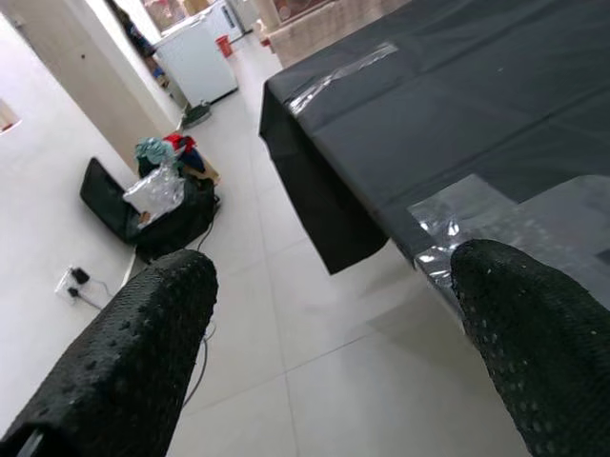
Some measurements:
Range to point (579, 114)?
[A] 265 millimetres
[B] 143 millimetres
[A]
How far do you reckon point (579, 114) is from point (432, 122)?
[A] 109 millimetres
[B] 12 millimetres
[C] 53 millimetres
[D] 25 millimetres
[A]
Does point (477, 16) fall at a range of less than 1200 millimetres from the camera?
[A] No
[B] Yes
[B]
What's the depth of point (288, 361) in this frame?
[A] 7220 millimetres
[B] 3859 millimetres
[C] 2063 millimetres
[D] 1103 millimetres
[D]
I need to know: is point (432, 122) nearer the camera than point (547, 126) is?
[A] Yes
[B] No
[B]
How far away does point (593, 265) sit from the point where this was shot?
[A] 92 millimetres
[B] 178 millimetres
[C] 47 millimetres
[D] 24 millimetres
[B]
